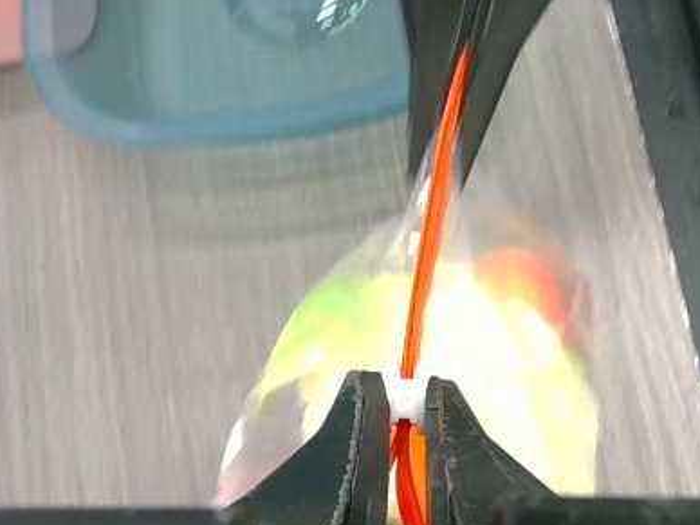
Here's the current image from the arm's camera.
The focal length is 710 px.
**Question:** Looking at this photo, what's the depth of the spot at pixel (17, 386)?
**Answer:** 43.5 cm

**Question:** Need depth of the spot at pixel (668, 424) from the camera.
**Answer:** 33.0 cm

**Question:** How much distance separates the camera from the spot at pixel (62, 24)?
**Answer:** 40.7 cm

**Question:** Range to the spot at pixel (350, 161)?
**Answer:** 40.7 cm

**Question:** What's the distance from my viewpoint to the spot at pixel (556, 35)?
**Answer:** 39.1 cm

